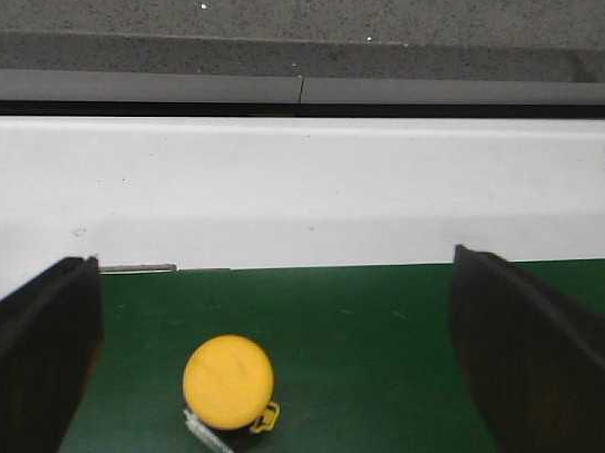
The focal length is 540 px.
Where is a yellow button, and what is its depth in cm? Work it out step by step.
Pixel: (227, 380)
Endpoints: (183, 382), (273, 382)
Apparent span = 273 − 183 = 90 px
True span ≈ 4.3 cm
Depth = focal length × true span / apparent span = 540 × 4.3 / 90 = 25.8 cm
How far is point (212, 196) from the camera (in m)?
0.447
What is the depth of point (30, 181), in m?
0.444
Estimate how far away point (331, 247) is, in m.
0.427
